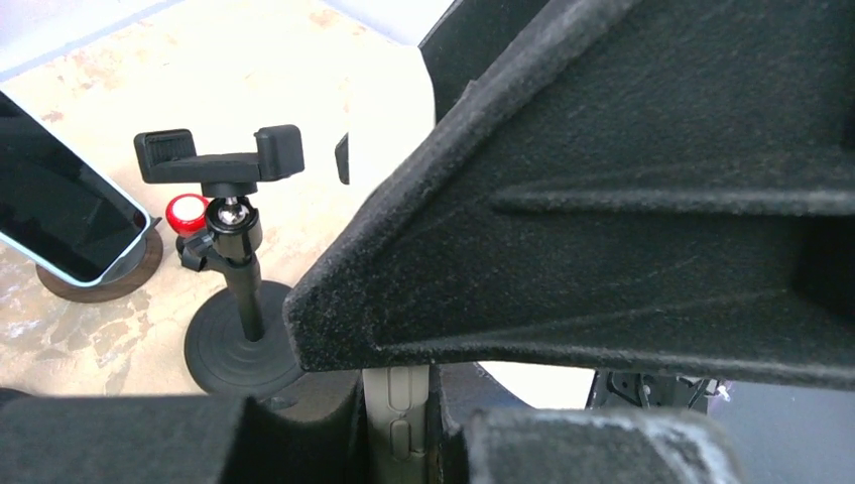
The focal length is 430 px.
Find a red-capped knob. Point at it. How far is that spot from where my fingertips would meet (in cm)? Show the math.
Where the fingertips would meet: pixel (411, 319), depth ≈ 14.8 cm
Red-capped knob: pixel (186, 209), depth ≈ 35.4 cm
Ahead = object depth − fingertip depth = 35.4 − 14.8 = 20.6 cm
Right of the fingertips ≈ -19.6 cm
Down from the fingertips ≈ -5.5 cm
Total distance = √(ahead² + right² + down²) = √(20.6² + (-19.6)² + (-5.5)²) = 29.0 cm
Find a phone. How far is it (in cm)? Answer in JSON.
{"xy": [76, 222], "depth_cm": 31.4}
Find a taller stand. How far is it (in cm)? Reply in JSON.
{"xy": [239, 353], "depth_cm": 36.2}
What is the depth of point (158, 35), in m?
0.552
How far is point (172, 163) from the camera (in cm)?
21.1
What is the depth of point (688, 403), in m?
0.449
